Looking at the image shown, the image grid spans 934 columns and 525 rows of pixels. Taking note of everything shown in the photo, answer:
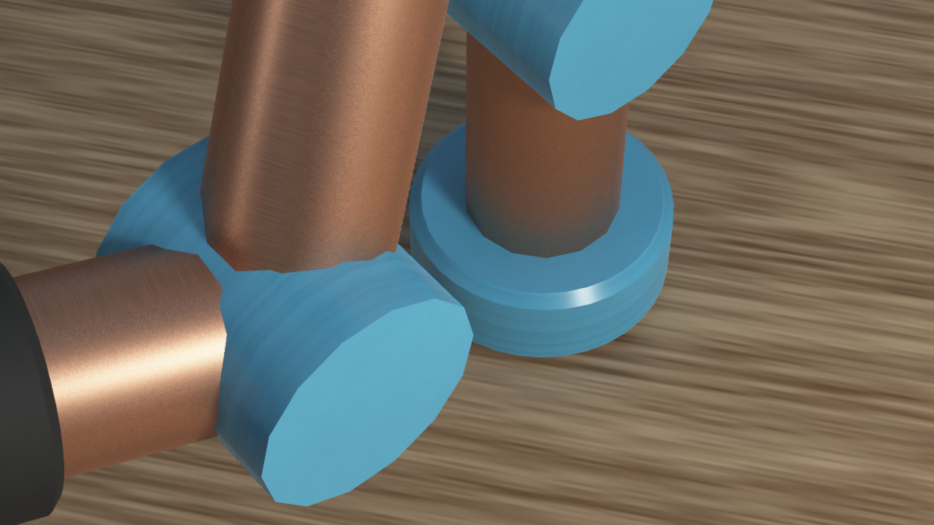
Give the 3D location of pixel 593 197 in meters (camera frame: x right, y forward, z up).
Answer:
(0.041, 0.754, 0.021)

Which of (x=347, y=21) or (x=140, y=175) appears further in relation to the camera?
(x=140, y=175)

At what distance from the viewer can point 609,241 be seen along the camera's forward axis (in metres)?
0.775

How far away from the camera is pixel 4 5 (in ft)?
2.912

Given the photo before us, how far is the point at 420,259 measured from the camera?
0.785 m

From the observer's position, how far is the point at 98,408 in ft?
1.846

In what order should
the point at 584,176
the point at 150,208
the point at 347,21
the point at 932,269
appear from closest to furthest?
the point at 347,21 < the point at 150,208 < the point at 584,176 < the point at 932,269

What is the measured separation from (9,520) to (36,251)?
0.861 ft

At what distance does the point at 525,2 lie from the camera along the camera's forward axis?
66.1cm

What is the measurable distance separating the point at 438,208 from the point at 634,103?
0.112 meters

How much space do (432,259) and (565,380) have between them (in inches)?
2.41

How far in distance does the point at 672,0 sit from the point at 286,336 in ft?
0.602

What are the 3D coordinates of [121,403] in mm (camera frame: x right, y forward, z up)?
(-84, 565, -34)

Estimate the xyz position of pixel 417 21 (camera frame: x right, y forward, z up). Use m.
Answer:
(-0.012, 0.554, 0.058)

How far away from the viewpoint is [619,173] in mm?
764

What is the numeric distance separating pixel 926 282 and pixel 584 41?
20.5cm

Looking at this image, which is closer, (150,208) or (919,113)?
(150,208)

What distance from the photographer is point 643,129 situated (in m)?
0.851

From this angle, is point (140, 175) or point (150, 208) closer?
point (150, 208)

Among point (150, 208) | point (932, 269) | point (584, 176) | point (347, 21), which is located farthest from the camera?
point (932, 269)

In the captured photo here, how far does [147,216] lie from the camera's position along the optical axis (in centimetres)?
59.1

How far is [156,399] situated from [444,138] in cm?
25.7

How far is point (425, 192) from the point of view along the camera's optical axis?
78.7 cm
